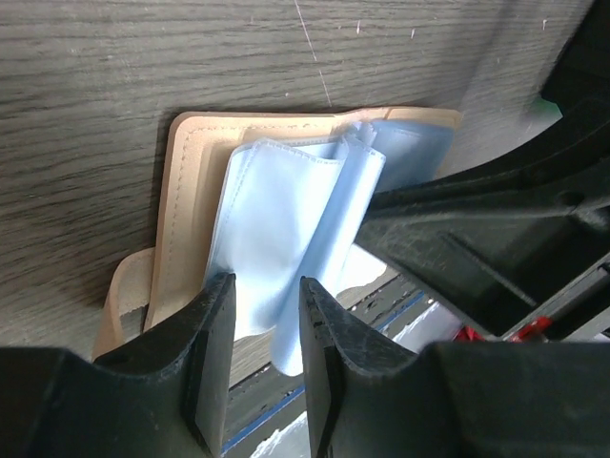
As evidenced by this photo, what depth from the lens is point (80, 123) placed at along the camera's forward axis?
0.083 m

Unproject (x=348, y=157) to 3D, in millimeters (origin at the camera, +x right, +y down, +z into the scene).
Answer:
(15, -26, 150)

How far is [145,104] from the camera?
0.092 meters

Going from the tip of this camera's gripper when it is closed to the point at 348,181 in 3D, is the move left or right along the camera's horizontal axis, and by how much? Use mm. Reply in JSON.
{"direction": "right", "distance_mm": 30}

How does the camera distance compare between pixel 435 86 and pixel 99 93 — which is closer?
pixel 99 93

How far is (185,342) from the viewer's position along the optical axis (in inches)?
3.22

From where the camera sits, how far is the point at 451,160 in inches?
10.38

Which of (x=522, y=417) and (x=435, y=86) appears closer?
(x=522, y=417)

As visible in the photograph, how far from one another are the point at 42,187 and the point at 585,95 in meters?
0.345

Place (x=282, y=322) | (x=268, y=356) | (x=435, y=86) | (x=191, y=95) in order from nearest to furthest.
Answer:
(x=191, y=95) < (x=282, y=322) < (x=435, y=86) < (x=268, y=356)

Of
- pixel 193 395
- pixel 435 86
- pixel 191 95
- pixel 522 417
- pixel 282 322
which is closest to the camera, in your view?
pixel 522 417

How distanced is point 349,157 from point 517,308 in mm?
97

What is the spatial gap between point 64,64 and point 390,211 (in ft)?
0.416

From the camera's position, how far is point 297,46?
0.385ft

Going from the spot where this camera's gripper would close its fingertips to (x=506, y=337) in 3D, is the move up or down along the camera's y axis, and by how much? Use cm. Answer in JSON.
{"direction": "down", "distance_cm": 2.7}

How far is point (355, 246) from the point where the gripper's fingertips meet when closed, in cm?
5.8

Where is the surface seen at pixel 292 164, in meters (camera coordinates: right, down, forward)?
(-0.004, -0.020, 0.127)

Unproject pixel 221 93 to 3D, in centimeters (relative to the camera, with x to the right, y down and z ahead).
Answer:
(-2.2, -3.5, 10.6)

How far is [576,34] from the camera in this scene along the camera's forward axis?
0.997ft

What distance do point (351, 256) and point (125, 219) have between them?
0.370 ft

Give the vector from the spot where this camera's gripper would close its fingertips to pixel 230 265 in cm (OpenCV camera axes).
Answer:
(-1.0, -0.7, -1.3)

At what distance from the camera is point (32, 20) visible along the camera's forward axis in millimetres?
68

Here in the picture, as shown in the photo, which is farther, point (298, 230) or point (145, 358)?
point (298, 230)

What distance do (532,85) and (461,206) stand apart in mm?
187

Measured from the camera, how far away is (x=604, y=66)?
0.959 feet

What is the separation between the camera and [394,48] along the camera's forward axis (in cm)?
15.3
